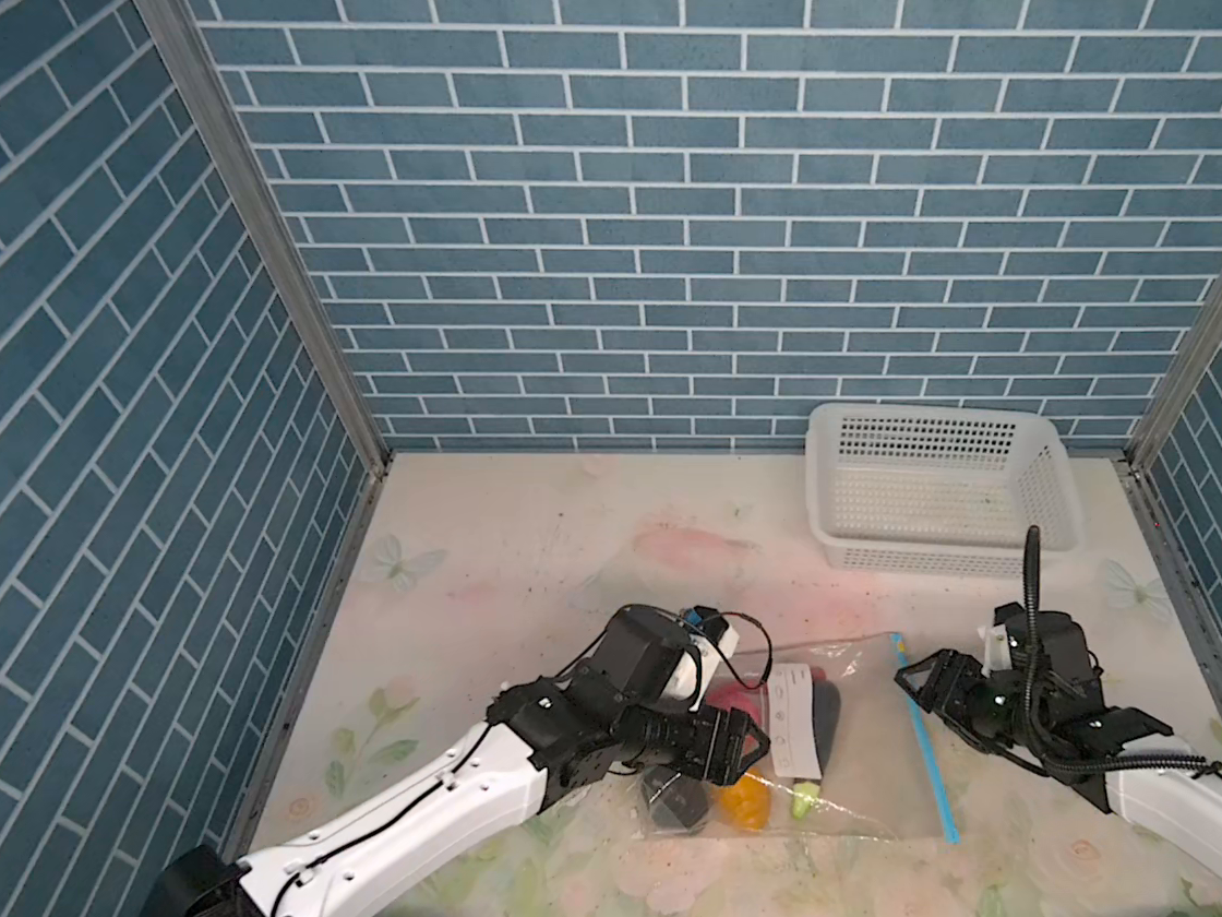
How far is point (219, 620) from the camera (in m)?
0.89
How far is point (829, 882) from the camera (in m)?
0.84
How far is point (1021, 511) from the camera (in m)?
1.15
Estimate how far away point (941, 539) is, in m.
1.13
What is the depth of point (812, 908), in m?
0.83
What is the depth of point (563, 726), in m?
0.58
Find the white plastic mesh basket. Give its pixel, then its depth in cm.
(919, 489), 118.9 cm
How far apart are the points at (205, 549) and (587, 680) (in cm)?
51.7
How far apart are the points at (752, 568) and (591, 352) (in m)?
0.38
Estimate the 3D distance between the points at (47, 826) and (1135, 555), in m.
1.25
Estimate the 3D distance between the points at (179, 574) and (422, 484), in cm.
41.2
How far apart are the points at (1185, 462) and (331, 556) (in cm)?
125.1
